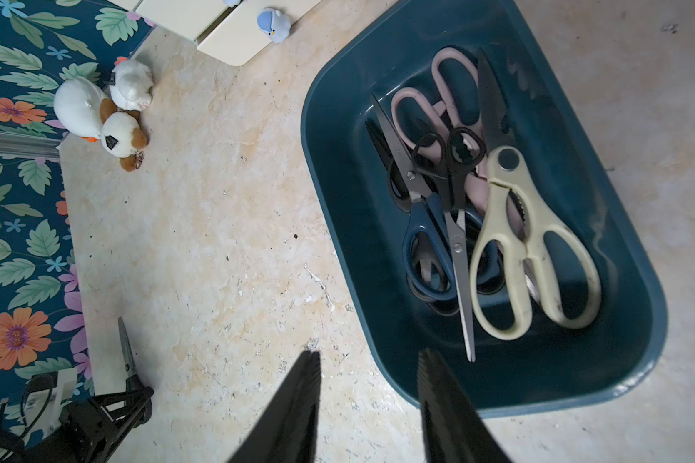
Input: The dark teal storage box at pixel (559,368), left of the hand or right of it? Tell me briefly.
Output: Pretty sure it's right.
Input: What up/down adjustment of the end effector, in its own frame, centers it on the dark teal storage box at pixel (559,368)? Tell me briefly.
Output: It's 67 mm down.
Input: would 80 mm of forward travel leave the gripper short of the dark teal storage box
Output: no
